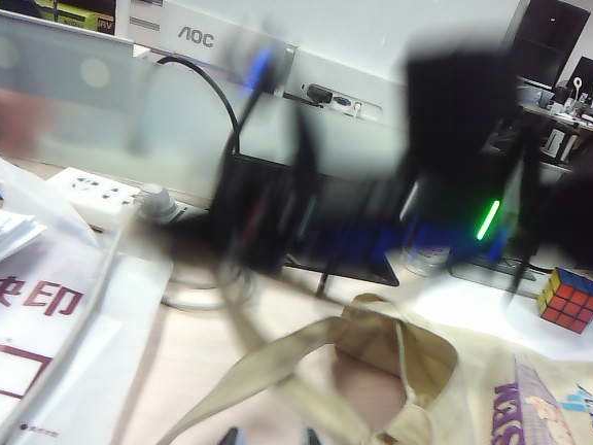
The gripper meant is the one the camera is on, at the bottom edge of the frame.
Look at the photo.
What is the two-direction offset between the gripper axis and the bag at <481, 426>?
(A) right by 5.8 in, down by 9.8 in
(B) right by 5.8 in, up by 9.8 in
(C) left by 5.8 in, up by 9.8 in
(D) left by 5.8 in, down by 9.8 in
(A) right by 5.8 in, down by 9.8 in

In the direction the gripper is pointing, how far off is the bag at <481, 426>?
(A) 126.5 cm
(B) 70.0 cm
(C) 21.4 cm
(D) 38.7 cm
(C) 21.4 cm

